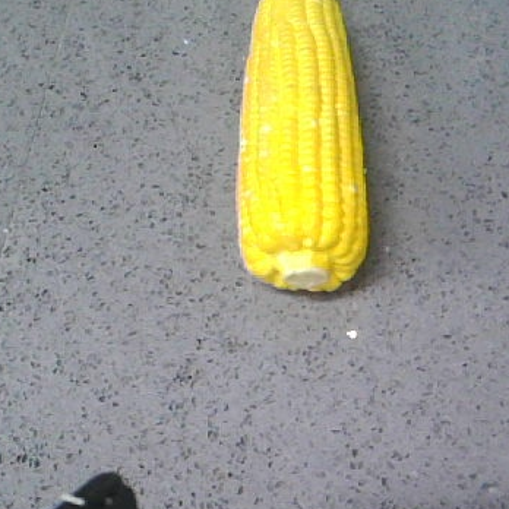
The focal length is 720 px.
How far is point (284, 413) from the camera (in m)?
0.27
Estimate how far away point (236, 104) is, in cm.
34.5
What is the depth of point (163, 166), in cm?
32.8
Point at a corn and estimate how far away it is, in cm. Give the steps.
Location: (300, 166)
Edge pixels: (240, 140), (360, 140)
Apparent span = 360 - 240 = 120 px
Actual span: about 4.8 cm
Distance = focal length * actual span / apparent span = 720 * 4.8 / 120 = 28.8 cm
